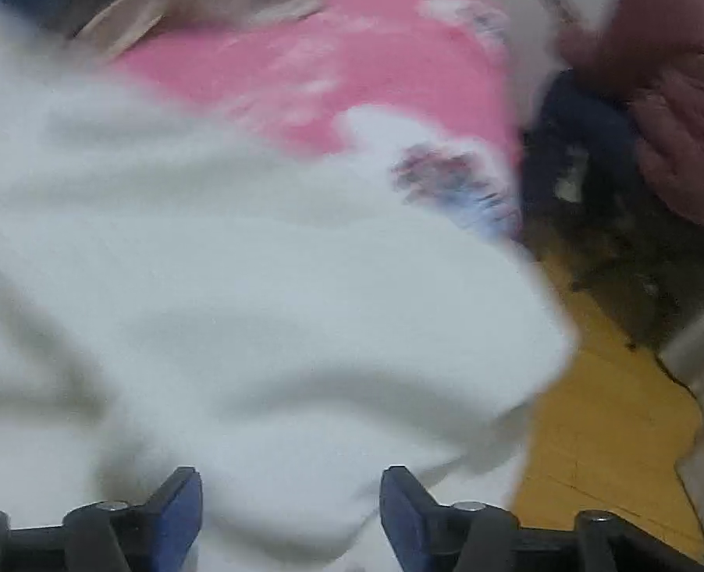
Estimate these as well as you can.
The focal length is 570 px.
Find the distance between point (577, 120) and the camera. Report lengths in centimetres.
=> 115.3 cm
So how much further back is point (663, 377) than point (353, 303), then? Report lengths in centimetres.
=> 98.3 cm
Tell me the distance from the camera to point (568, 257). Report lengths in centimetres.
=> 145.9 cm
Where along the depth axis is point (599, 339), counting from the camera? Report lengths in centimetres.
=> 124.6 cm
170 cm — is point (398, 17) closer than that to the camera? Reply YES or NO.
=> YES
Point (387, 271) is how far from the camera? Report lengths in centimetres.
=> 28.0 cm
Give an estimate of the distance between point (398, 17) and point (387, 271). Report lengths in centimetres.
=> 55.6 cm
